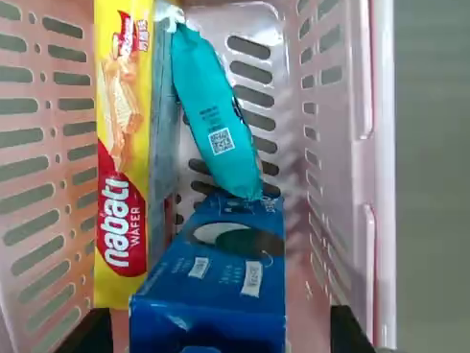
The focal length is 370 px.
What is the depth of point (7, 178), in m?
0.191
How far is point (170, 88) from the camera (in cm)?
24.8
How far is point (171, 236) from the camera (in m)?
0.293
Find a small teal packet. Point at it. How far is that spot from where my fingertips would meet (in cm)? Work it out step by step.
Where the fingertips would meet: at (224, 309), depth ≈ 15.6 cm
Small teal packet: at (221, 131), depth ≈ 24.9 cm
Forward = object depth - fingertip depth = 24.9 - 15.6 = 9.3 cm
Right of the fingertips ≈ -0.7 cm
Down from the fingertips ≈ -8.6 cm
Straight-line distance = √(forward² + right² + down²) = √(9.3² + (-0.7)² + (-8.6)²) = 12.7 cm
